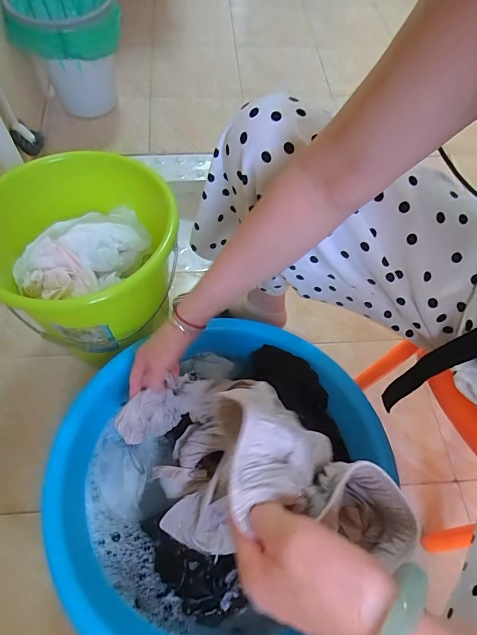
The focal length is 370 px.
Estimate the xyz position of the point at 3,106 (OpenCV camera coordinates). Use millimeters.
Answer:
(-545, -486, 863)

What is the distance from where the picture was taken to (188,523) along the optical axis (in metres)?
0.537

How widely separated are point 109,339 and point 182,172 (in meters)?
0.640

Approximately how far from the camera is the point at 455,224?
0.433 m

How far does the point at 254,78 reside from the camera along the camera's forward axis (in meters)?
1.261

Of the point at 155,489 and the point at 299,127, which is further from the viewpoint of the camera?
the point at 155,489

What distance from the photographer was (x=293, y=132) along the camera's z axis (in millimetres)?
411

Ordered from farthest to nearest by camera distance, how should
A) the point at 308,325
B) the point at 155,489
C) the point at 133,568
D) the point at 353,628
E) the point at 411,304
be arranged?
the point at 308,325
the point at 155,489
the point at 133,568
the point at 411,304
the point at 353,628

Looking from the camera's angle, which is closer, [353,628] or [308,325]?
[353,628]

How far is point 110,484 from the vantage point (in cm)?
56.9

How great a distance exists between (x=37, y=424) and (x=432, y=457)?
30.06 inches

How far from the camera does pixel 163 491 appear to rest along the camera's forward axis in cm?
58.3

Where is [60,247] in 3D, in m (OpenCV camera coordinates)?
(-0.295, -0.114, 0.608)

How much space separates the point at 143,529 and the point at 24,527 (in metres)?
0.231

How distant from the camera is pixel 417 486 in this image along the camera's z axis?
0.696 meters

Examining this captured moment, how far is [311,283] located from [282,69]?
1.135 m

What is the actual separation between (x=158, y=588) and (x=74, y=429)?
0.264 metres

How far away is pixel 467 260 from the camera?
43.4 centimetres

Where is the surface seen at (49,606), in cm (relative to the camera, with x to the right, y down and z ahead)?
(-30.1, 45.9, 55.8)

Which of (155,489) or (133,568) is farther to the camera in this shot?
(155,489)

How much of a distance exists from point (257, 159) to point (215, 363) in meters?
0.369

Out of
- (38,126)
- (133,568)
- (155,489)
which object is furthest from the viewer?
(38,126)

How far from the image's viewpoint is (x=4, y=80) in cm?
94.0
